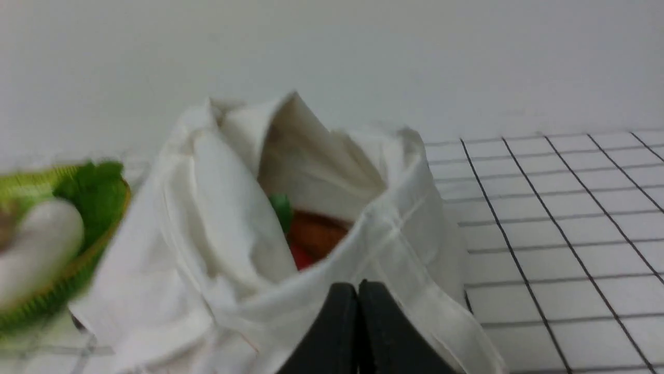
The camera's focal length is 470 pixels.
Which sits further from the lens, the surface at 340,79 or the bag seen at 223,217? the surface at 340,79
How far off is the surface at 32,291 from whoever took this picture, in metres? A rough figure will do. around 0.36 metres
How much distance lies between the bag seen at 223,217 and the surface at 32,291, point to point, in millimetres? around 214 millimetres
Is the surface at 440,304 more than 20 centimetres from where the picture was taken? yes
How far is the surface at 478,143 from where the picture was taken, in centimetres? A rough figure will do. around 57 centimetres
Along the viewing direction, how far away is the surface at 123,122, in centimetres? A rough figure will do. around 60 centimetres
